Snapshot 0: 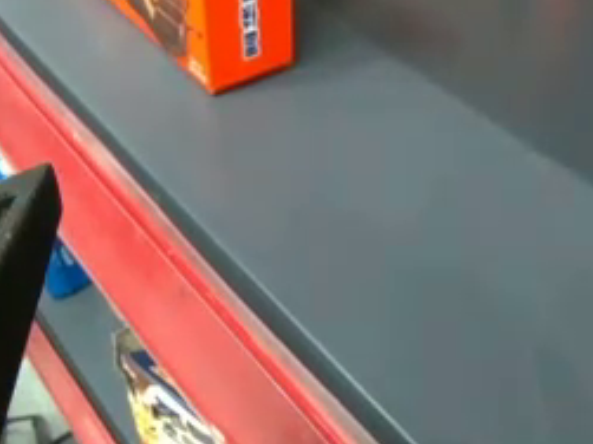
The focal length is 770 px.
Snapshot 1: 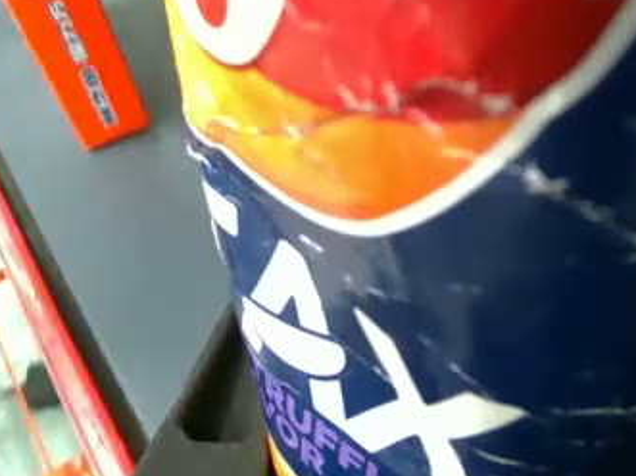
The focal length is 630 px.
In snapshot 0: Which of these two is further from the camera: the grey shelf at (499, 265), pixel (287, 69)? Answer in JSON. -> {"value": "pixel (287, 69)"}
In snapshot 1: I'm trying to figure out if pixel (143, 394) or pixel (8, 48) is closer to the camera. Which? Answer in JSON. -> {"value": "pixel (143, 394)"}
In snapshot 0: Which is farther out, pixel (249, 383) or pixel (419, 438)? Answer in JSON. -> {"value": "pixel (249, 383)"}
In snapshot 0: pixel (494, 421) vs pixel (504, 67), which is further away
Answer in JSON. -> {"value": "pixel (504, 67)"}
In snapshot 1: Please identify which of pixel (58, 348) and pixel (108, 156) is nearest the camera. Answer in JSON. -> {"value": "pixel (58, 348)"}
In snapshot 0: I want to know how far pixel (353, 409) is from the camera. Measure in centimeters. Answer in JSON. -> {"value_cm": 23.6}
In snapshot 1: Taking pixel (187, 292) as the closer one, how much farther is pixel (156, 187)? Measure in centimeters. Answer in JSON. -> {"value_cm": 6.1}
